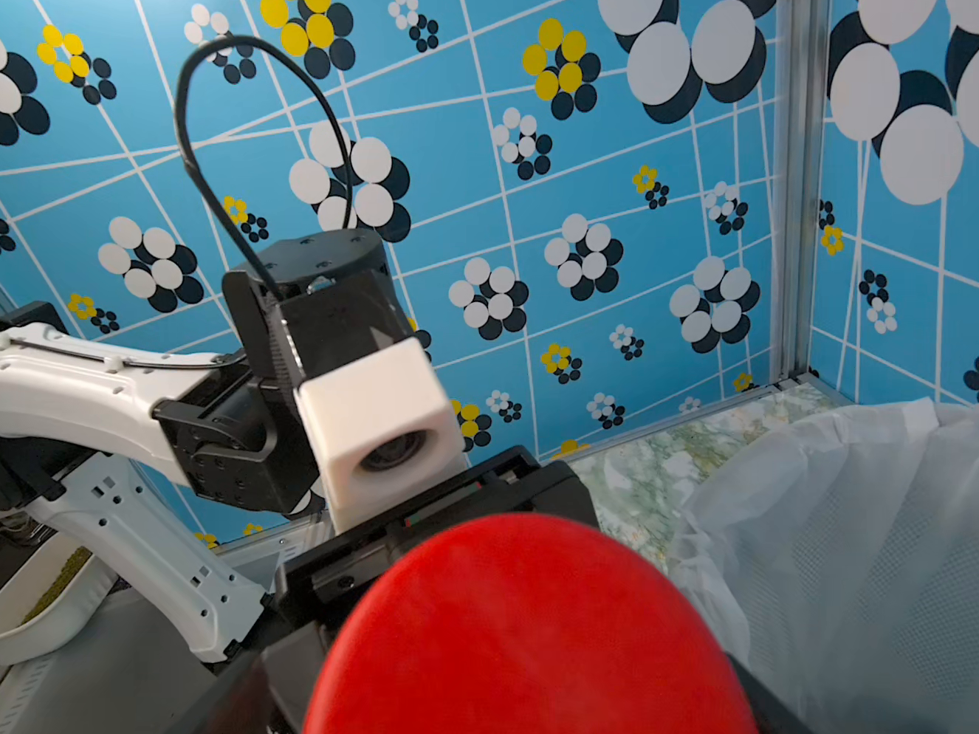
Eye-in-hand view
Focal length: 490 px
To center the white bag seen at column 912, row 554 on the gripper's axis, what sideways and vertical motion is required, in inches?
right by 10.9 and down by 5.2

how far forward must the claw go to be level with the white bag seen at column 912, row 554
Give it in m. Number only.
0.177

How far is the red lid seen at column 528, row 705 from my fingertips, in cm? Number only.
3.3

